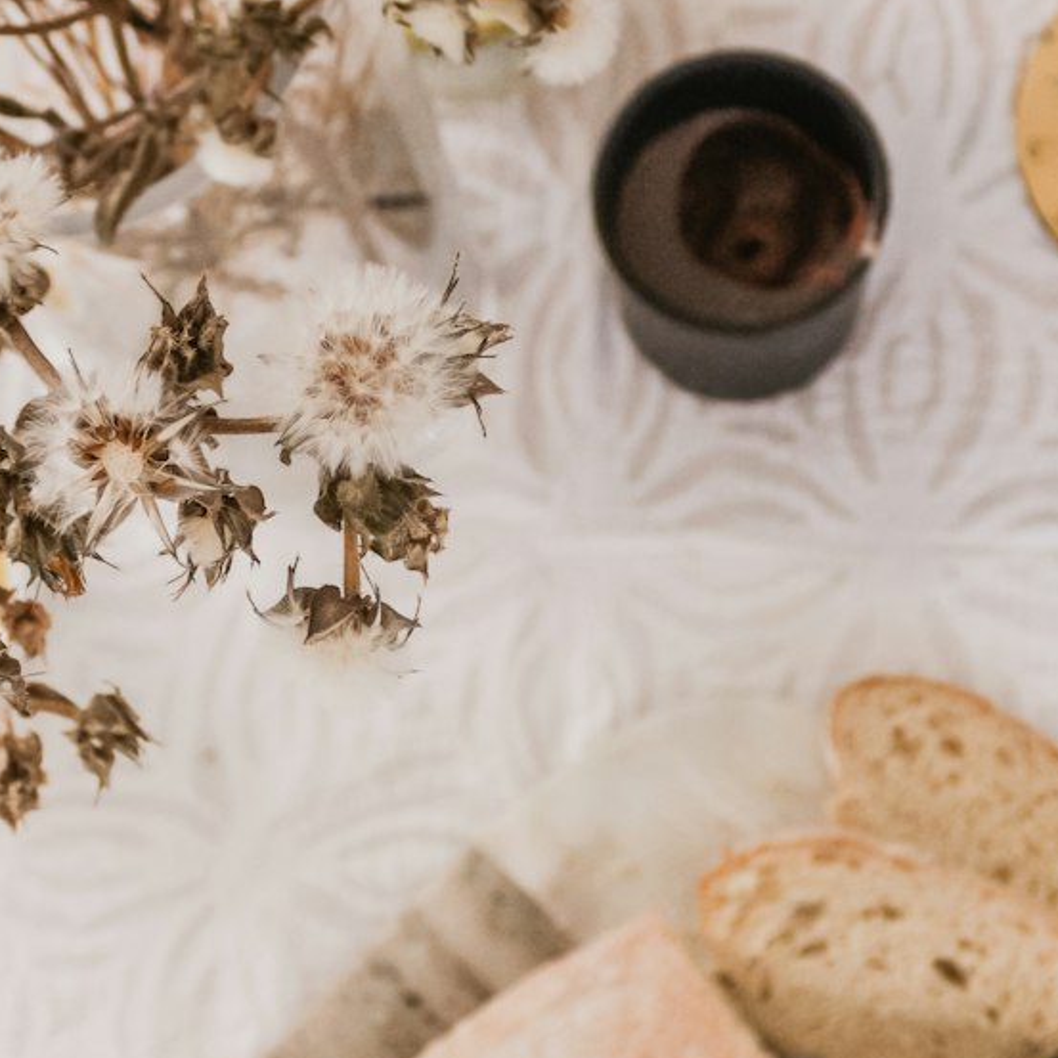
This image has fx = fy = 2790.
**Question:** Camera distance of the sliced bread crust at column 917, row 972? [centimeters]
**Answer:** 76.9

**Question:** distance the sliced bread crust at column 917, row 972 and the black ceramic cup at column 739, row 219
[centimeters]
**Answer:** 21.7

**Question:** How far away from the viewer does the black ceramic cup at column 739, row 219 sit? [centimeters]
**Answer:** 78.6

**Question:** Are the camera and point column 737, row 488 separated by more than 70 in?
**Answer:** No

